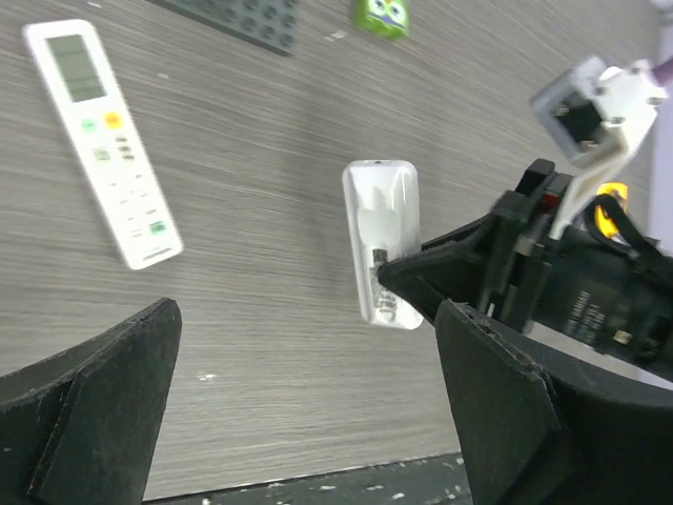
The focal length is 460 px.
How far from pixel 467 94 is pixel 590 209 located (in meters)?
0.295

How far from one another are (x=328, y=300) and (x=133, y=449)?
288mm

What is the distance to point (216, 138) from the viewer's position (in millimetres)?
328

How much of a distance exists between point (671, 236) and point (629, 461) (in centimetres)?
90.6

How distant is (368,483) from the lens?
0.415 m

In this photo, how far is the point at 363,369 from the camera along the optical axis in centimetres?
41.1

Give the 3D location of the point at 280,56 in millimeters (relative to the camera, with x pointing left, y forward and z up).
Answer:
(45, 359, 156)

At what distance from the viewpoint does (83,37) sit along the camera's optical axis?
26.0 cm

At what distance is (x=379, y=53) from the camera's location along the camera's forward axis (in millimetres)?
420

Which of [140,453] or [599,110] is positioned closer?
[140,453]

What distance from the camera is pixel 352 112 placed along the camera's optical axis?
40.3 cm

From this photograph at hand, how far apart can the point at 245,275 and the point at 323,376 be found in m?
0.113

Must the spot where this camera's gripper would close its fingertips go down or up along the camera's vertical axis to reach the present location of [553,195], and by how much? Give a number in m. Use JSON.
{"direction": "up", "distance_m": 0.047}

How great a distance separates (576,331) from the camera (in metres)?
0.235

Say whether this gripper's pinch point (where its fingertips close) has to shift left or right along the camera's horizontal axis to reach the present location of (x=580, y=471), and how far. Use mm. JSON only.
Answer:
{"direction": "right", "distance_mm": 45}

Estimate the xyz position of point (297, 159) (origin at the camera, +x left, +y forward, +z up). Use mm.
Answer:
(32, 369, 76)

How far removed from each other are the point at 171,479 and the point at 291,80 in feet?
1.022

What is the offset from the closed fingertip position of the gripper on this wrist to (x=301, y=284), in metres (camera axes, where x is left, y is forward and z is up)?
(0.022, 0.223, -0.008)

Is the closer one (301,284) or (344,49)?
(301,284)

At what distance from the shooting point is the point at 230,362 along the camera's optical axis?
33.6 centimetres

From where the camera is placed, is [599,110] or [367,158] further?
[367,158]

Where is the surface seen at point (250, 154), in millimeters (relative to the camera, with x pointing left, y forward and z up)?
(65, 344, 75)

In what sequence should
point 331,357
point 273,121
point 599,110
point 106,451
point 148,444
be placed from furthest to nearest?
point 331,357, point 273,121, point 599,110, point 148,444, point 106,451

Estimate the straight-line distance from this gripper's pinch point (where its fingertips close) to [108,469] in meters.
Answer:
0.075

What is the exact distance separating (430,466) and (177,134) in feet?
1.296

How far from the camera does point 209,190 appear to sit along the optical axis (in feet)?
1.069

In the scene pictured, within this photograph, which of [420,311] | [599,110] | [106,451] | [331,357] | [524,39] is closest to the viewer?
[106,451]
